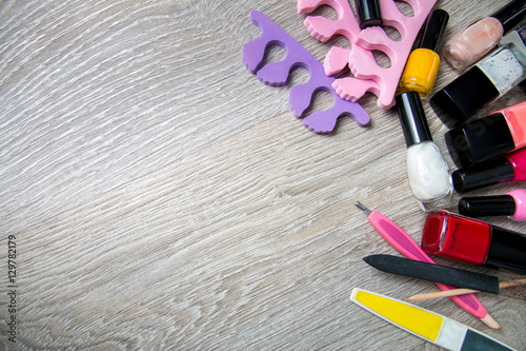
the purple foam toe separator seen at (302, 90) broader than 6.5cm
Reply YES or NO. NO
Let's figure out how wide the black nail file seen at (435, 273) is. 0.9cm
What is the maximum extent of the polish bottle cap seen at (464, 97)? 3.7cm
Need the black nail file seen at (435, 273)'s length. 8.0cm
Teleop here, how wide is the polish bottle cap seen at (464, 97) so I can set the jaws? 2.3cm
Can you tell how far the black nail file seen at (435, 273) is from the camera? 28.4cm
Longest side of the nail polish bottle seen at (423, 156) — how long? 7.1cm
